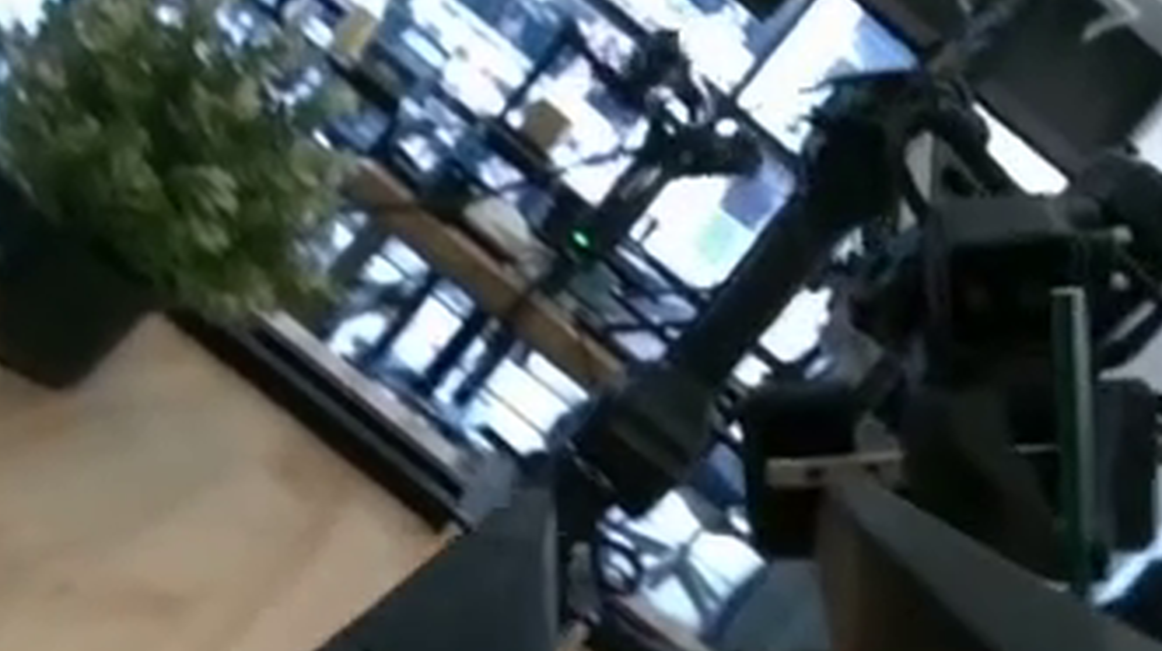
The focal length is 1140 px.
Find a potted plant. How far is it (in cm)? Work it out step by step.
Position in the image: (166, 99)
Opposite edges: (12, 175), (337, 175)
Size in the image = 337 - 12 = 325 px
Real size ~ 15.3 cm
Depth = focal length * real size / size in the image = 1140 * 15.3 / 325 = 53.7 cm
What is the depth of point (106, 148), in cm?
52.7
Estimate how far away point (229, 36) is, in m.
0.565
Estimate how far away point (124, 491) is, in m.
0.546
